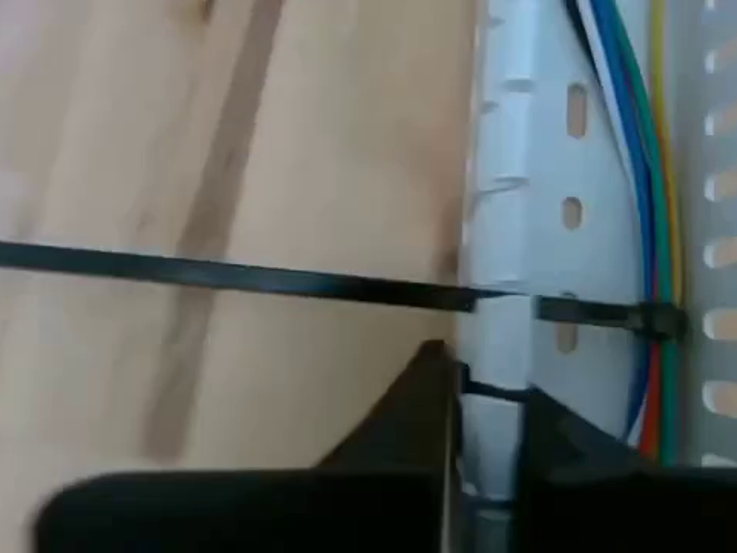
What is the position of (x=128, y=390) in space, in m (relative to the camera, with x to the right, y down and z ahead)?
(-0.050, 0.024, 0.107)

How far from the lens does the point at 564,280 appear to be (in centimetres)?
11.5

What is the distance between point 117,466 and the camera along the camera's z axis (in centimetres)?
10.6

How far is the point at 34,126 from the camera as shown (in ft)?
0.376

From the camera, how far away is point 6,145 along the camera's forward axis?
11.4 centimetres

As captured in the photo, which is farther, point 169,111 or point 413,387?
point 169,111

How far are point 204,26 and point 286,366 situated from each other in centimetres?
7.8

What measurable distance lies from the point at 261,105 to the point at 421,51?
1.49 inches

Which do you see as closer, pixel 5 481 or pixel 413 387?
pixel 413 387

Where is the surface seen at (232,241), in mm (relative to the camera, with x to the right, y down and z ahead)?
(-29, -7, 110)

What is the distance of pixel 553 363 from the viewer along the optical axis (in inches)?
4.40

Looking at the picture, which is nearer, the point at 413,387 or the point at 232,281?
the point at 413,387

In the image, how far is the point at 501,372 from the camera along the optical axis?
8.2 cm

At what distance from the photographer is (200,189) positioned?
0.365ft

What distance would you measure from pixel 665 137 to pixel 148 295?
0.438 feet

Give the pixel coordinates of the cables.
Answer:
(650, 183)

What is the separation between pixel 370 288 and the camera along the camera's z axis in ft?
0.348
